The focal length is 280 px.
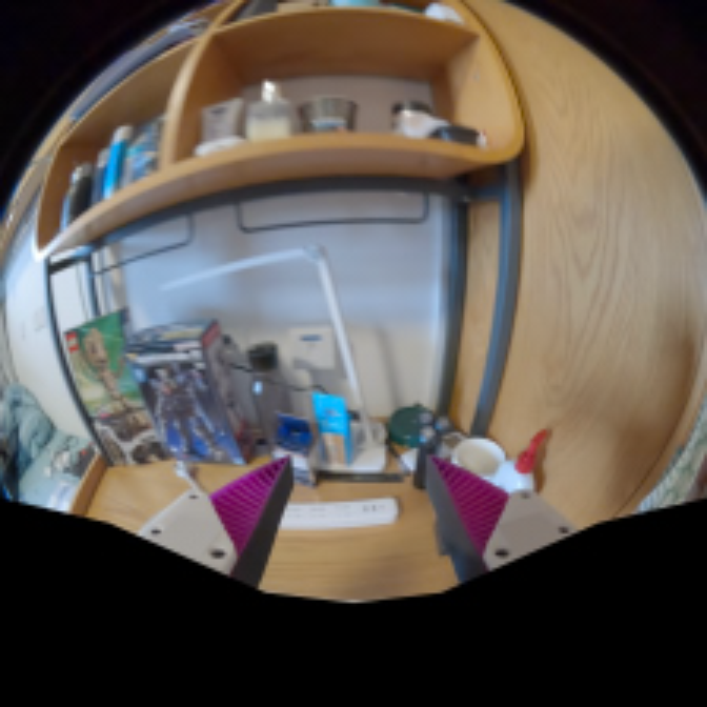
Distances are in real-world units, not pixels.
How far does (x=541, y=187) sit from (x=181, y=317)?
71.6 centimetres

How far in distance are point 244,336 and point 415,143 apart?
0.503 metres

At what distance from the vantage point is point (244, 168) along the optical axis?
249 millimetres

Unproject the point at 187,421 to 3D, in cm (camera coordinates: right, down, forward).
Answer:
(-32.2, 13.3, 45.2)

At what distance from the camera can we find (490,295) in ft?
1.427

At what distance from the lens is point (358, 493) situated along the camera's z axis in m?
0.462

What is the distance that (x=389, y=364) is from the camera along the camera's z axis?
643 millimetres

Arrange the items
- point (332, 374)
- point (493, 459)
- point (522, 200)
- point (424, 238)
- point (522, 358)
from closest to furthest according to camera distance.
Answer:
1. point (522, 200)
2. point (522, 358)
3. point (493, 459)
4. point (424, 238)
5. point (332, 374)

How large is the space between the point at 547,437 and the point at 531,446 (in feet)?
0.152

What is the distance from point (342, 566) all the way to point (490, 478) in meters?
0.272

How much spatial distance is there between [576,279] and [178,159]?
481 millimetres

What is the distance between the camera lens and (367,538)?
37.3 cm

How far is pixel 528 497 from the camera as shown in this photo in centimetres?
8.7

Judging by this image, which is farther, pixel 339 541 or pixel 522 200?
pixel 339 541

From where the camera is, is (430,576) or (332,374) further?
(332,374)

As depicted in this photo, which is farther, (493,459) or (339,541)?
(493,459)

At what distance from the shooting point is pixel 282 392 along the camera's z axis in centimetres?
47.4

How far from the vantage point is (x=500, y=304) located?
0.365m

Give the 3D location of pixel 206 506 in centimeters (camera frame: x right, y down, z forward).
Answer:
(-5.9, 6.2, 8.6)

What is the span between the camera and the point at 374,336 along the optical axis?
23.96 inches

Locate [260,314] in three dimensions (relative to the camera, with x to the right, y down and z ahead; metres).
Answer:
(-0.199, -0.082, 0.562)

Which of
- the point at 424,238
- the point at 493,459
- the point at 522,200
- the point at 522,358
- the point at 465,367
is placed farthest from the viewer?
the point at 465,367

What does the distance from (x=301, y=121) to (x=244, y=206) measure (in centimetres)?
23.0
